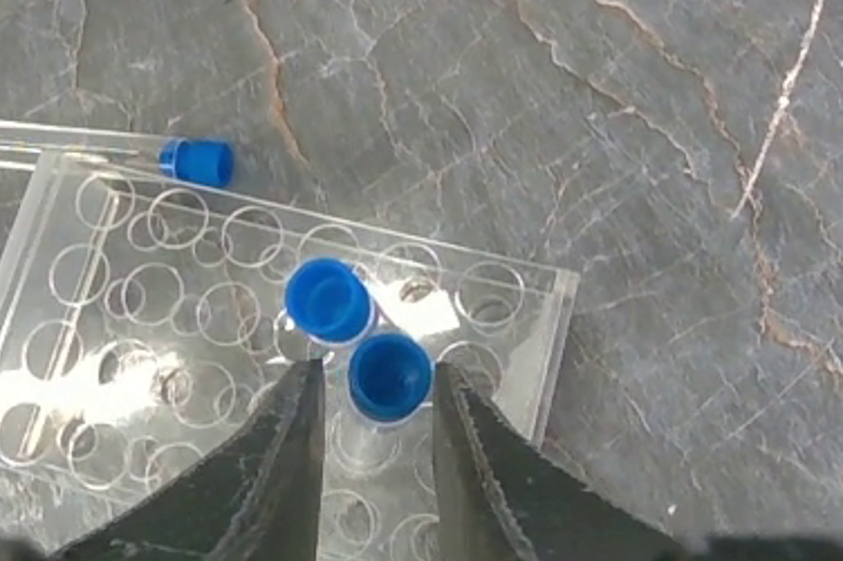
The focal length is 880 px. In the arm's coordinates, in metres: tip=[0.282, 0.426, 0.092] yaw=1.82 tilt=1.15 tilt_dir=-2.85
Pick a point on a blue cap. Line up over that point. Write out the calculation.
Blue cap: pixel (202, 162)
Spot straight below the gripper: (379, 386)
Gap right in the picture: about -0.053 m
Gap up in the picture: about 0.070 m
Picture right, in the arm's axes = (cos(yaw), sin(yaw)) = (cos(1.82), sin(1.82)) = (-0.247, 0.969)
Picture up, in the arm's axes = (-sin(yaw), cos(yaw)) = (-0.969, -0.247)
Move = gap right * picture right + gap up * picture up = -0.053 * (-0.247, 0.969) + 0.070 * (-0.969, -0.247) = (-0.055, -0.069) m
Target = tip + move = (0.282, 0.426) + (-0.055, -0.069) = (0.227, 0.357) m
Distance to move = sqrt((-0.055)^2 + (-0.069)^2) = 0.088 m
Lined up before the move (within 0.02 m)? 0.088 >= 0.02, so no
